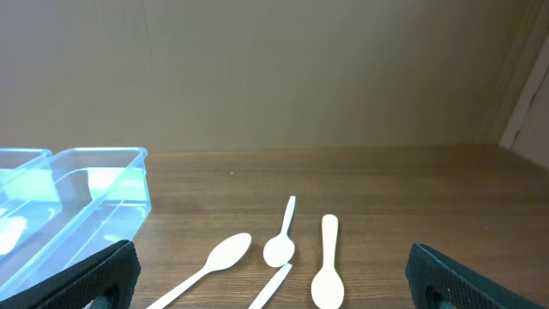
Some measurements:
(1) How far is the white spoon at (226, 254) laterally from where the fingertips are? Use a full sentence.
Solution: To line the gripper up with the white spoon at (226, 254), it needs to move 5.8 cm left.
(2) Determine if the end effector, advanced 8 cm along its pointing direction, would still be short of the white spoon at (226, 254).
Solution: yes
